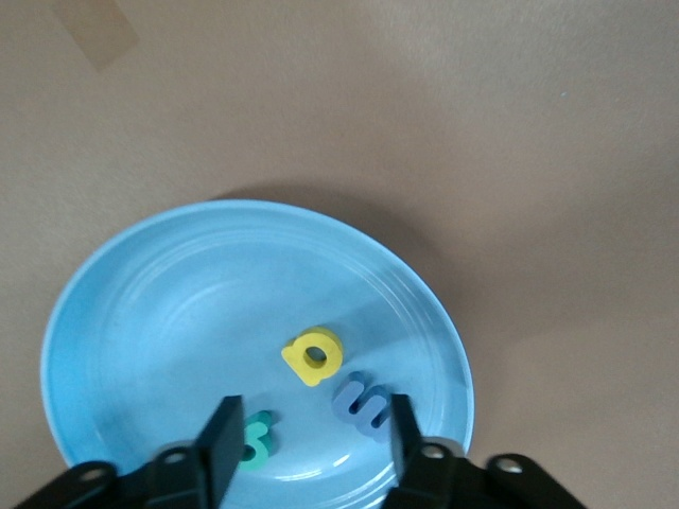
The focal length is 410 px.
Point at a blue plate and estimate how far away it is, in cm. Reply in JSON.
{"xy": [177, 317], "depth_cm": 19.7}
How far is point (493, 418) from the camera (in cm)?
20.9
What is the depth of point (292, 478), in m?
0.221
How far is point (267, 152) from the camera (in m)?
0.178
